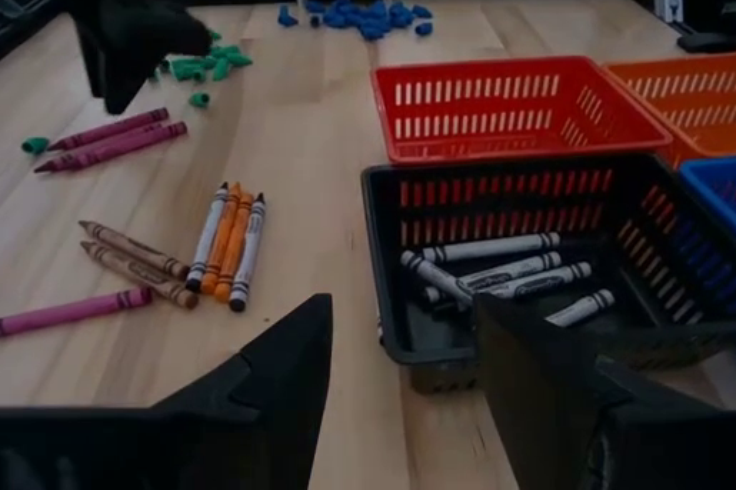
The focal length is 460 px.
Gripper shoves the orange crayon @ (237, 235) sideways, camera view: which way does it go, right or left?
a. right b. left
b
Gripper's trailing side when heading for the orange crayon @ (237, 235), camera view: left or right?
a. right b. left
a
